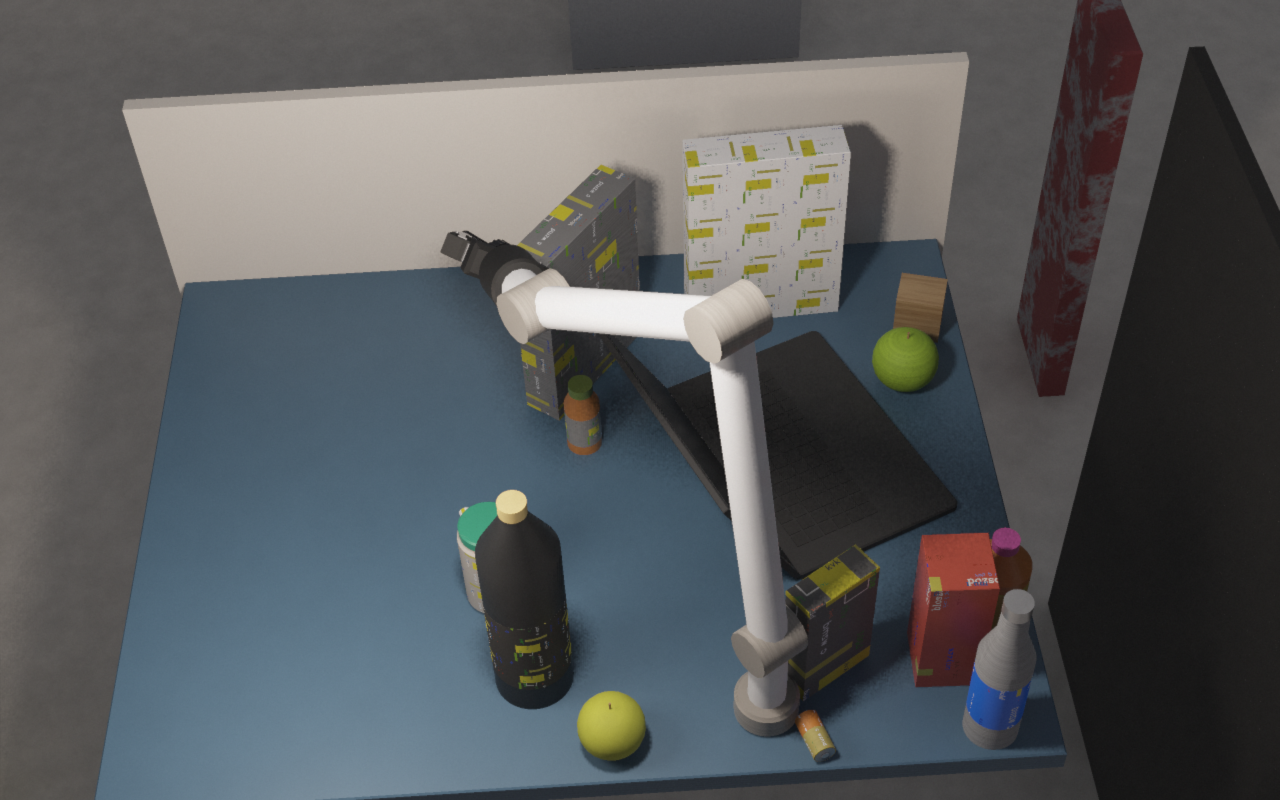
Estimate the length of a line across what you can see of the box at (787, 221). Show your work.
Actual size ≈ 20.6 cm
Endpoints: (683, 223), (844, 221)
Size in the image = √((844 - 683)² + (223 - 221)²) = 161 px
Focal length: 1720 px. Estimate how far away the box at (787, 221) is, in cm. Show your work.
Depth = focal length · actual size / size in the image = 1720 · 20.6 / 161 = 220.1 cm
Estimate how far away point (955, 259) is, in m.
3.70
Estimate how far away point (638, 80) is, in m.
2.16
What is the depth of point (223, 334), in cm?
230.0
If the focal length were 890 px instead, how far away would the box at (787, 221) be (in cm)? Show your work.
Depth = focal length · actual size / size in the image = 890 · 20.6 / 161 = 113.9 cm
